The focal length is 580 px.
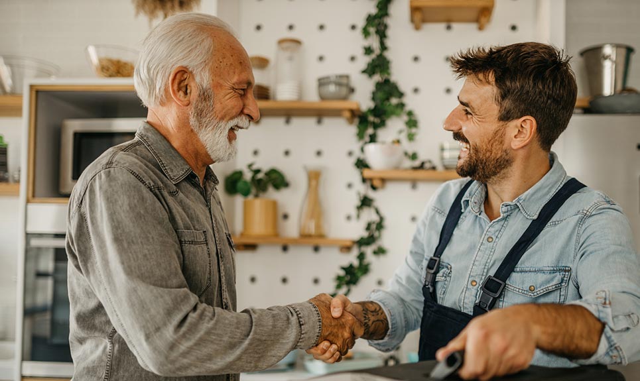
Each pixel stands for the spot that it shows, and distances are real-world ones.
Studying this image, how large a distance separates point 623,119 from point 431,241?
4.15 ft

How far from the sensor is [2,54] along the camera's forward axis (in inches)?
130

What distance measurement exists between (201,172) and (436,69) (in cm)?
182

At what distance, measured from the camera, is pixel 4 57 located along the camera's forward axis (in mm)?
2926

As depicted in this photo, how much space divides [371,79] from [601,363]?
87.1 inches

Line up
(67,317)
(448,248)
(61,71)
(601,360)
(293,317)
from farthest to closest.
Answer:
(61,71)
(67,317)
(448,248)
(293,317)
(601,360)

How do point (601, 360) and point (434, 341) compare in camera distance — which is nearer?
point (601, 360)

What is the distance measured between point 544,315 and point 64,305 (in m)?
2.30

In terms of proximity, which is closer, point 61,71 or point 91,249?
point 91,249

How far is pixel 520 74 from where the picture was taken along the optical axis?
159 cm

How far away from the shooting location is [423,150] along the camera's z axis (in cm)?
305

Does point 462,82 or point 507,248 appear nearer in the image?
point 507,248

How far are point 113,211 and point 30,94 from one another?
1.80m

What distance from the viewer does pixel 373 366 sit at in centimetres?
274

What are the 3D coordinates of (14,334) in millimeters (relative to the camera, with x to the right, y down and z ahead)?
(-1632, 772, 3113)

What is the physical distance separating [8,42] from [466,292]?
2.98m

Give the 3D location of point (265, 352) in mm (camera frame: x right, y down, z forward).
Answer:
(-122, 364, 1306)

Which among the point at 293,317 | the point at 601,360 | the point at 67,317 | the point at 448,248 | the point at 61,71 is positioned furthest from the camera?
the point at 61,71

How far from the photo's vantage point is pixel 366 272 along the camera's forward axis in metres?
2.99

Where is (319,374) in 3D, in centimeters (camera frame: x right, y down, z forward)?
(0, 85, 269)

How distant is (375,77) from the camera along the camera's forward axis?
3.10m

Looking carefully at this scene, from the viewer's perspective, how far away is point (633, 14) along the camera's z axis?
2.98 meters

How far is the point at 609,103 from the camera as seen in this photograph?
2.57 metres
